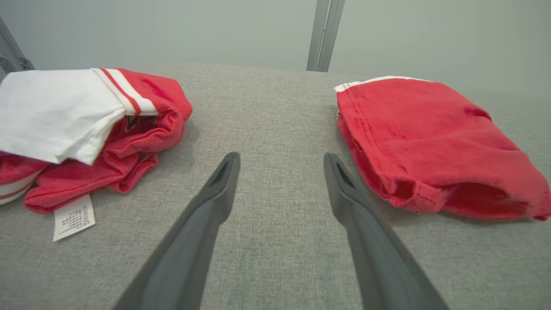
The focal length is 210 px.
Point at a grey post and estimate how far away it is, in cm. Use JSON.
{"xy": [319, 34], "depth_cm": 61.9}
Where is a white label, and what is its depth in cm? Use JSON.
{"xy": [74, 218], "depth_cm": 14.8}
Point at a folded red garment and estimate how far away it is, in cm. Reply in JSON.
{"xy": [430, 142], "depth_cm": 15.5}
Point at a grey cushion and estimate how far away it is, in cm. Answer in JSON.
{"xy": [267, 107], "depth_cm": 26.4}
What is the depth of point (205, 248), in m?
0.068
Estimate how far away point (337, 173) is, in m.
0.089
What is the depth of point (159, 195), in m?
0.167
